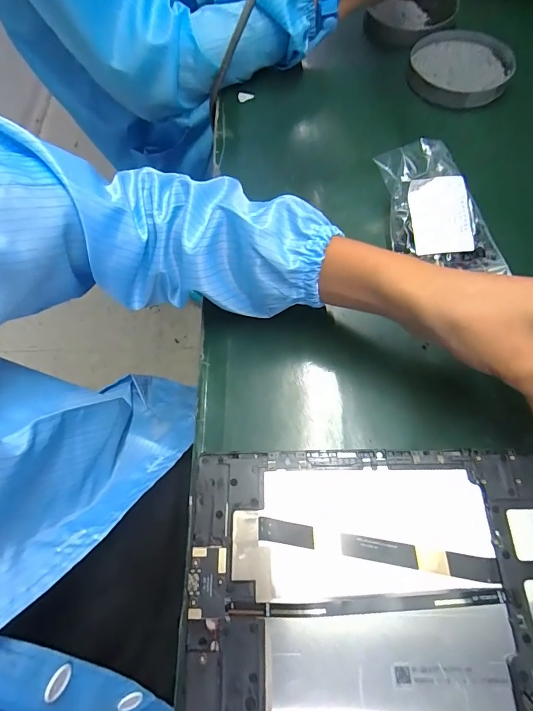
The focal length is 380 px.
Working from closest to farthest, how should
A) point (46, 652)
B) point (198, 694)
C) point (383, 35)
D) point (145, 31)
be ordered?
1. point (198, 694)
2. point (46, 652)
3. point (145, 31)
4. point (383, 35)

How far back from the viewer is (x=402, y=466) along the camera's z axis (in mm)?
250

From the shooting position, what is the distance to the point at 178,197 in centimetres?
27.6

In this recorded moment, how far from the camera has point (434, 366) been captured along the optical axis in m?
0.31

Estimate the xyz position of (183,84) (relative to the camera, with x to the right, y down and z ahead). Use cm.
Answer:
(-9.6, -31.4, 44.3)

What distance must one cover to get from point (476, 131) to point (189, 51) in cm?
32.8

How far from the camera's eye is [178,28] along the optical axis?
414mm

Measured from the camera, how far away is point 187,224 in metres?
0.27

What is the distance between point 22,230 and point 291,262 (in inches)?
6.24

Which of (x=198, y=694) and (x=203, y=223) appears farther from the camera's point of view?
(x=203, y=223)

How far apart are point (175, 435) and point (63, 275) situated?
8.73 inches

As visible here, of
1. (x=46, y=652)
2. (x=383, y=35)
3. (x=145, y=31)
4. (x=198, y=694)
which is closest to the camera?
(x=198, y=694)

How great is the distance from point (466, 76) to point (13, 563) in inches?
24.27

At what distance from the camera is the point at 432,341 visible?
311mm

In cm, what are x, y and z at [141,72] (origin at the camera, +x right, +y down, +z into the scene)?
(-13.6, -30.8, 41.6)

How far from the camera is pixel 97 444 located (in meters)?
0.32

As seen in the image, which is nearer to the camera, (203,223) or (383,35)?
(203,223)

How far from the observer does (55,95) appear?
2.125ft

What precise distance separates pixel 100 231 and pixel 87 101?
508 mm

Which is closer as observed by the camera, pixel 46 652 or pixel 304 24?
pixel 46 652

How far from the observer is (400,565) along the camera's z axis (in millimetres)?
227

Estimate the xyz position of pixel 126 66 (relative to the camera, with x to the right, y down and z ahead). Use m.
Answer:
(-0.155, -0.320, 0.423)

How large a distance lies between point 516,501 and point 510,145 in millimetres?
405
